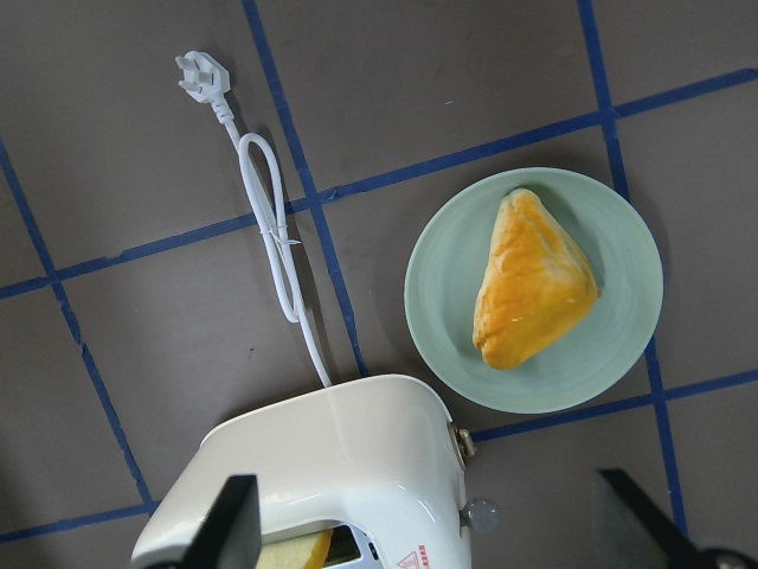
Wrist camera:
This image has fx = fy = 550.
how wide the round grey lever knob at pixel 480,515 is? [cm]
2.4 cm
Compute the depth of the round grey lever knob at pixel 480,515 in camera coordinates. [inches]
14.0 in
